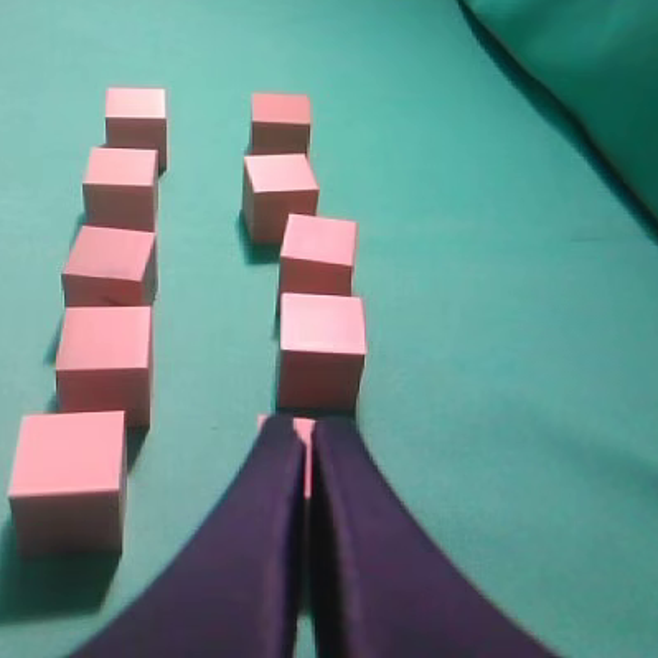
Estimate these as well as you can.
(1) From the camera, which is not to the right of the other, the pink cube at 66,493 or the paler cube at 324,327?
Solution: the pink cube
(2) Suppose the image were accidentally flipped top-to-bottom. On which side of centre would the pink cube at 66,493 then be, left or right?
Solution: left
